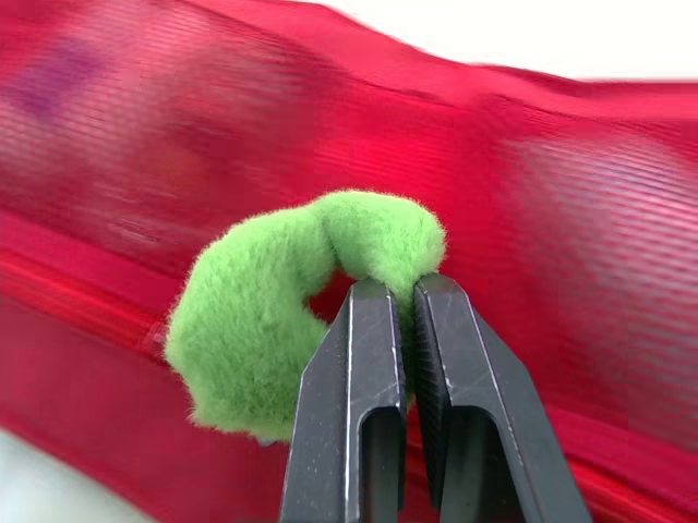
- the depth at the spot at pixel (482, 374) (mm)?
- Around 63 mm
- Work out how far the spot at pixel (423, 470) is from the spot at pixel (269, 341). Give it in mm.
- Around 43 mm
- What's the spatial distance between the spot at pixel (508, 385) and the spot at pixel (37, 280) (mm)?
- Around 118 mm
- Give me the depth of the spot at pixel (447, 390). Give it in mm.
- Around 60 mm
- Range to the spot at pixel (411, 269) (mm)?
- Around 84 mm
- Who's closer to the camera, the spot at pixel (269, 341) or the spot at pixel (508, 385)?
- The spot at pixel (508, 385)
